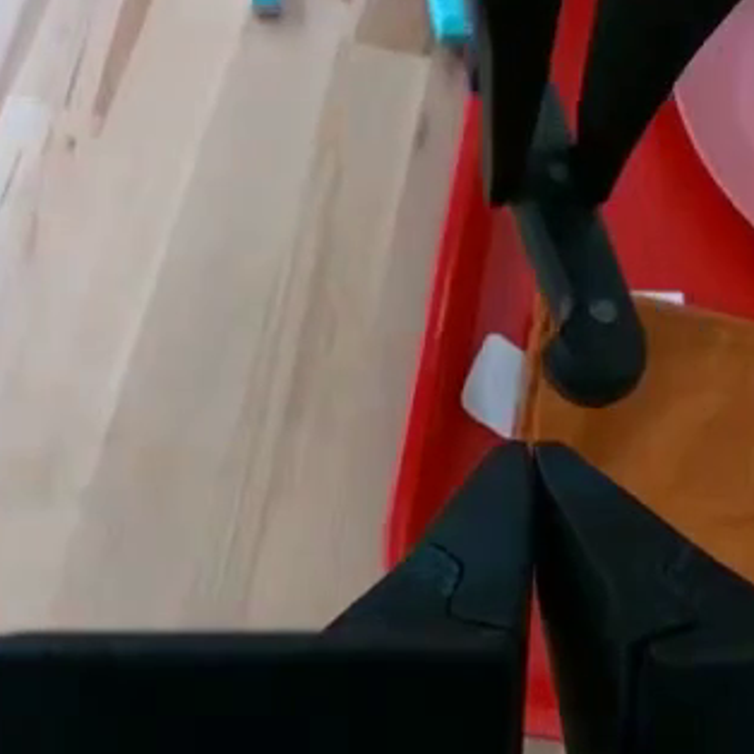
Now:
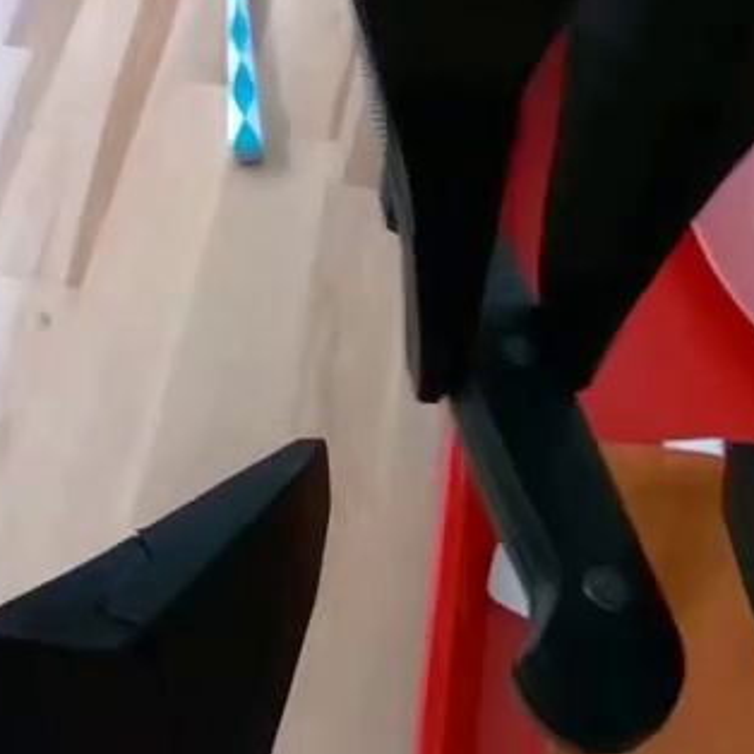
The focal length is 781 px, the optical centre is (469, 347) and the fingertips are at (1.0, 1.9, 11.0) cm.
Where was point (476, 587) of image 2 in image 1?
[451, 394]
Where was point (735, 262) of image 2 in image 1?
[715, 142]
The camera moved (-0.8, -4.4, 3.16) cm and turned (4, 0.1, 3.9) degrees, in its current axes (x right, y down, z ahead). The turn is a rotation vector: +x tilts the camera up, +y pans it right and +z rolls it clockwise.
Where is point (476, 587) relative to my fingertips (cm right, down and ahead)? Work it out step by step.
Same point in image 1: (451, 394)
Lens distortion: small
Corrected for the turn = (451, 394) rotated by (-4, -0.1, -3.9) degrees = (455, 450)
Disparity in y = 450 − 587 = -137 px
Pixels from centre = 450 − 347 = 103 px
Depth = (focal length × move down − pixels from centre × move ahead) ÷ disparity = (781 × (-4.4) − 103 × 3.16) ÷ (-137) = (-3436.4 − 325.48) ÷ (-137) = -3761.88 ÷ (-137) = 27.5 cm
Right of the camera = (x − centre x) × depth ÷ focal length = (476 − 469) × 27.5 ÷ 781 = 0.2 cm
Down from the camera = (y − centre y) × depth ÷ focal length = (587 − 347) × 27.5 ÷ 781 = 8.5 cm
Offset = (right, down, depth) − fingertips = (0.2, 8.5, 27.5) − (1.0, 1.9, 11.0) = (-0.8, 6.6, 16.5) cm
Would the fingertips close on that exact spot? no
